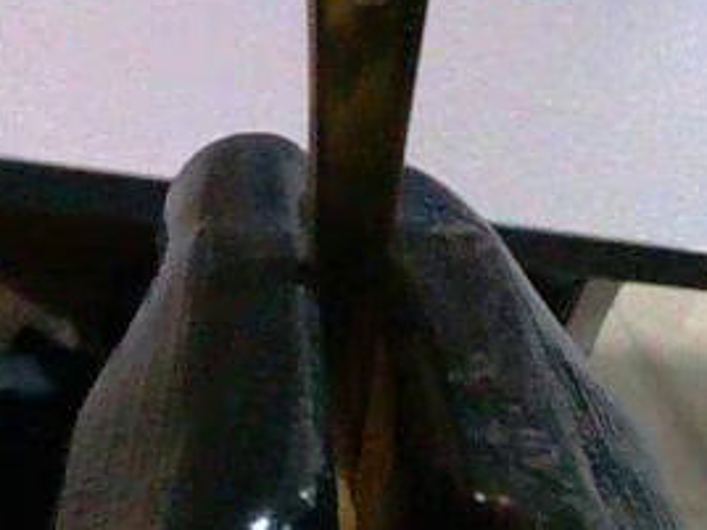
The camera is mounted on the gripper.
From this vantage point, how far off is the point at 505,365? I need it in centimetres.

6.8 centimetres.

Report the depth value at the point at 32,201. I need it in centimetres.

27.9 centimetres.

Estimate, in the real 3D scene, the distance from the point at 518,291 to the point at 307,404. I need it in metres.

0.020 metres.

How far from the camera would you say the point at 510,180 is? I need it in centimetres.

34.3 centimetres.

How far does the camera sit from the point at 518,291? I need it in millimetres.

76 millimetres.

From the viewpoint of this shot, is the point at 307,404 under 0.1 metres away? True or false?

True.

